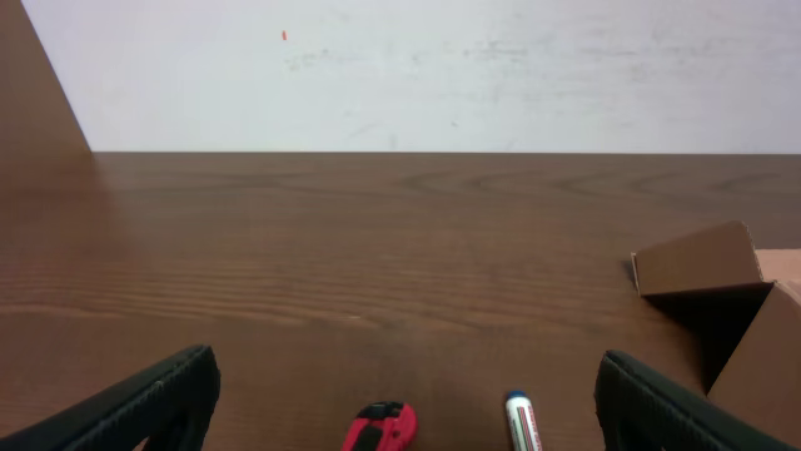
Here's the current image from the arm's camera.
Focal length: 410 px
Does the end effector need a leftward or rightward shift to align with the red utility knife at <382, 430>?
left

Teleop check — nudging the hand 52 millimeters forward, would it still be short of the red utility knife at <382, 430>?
yes

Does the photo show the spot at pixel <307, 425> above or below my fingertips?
below

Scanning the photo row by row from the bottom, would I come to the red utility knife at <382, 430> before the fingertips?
yes

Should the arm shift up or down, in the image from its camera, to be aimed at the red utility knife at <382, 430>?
down

